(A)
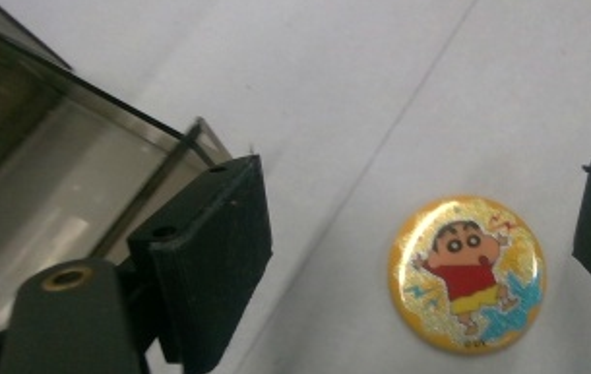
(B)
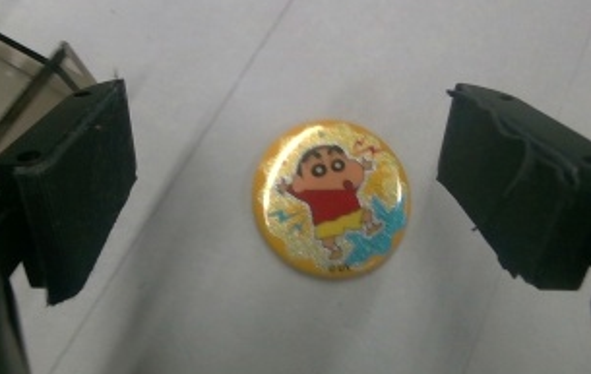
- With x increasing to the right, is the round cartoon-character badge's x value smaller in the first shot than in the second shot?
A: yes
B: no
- B
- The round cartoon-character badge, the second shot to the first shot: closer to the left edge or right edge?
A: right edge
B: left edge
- A
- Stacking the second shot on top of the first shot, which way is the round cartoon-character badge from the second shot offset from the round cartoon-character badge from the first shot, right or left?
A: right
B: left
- B
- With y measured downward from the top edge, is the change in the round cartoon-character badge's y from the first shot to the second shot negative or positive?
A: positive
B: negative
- B
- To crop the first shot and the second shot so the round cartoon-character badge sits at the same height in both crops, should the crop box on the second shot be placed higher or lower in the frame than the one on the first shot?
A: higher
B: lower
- A
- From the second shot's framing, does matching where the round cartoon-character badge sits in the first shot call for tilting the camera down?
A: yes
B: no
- B
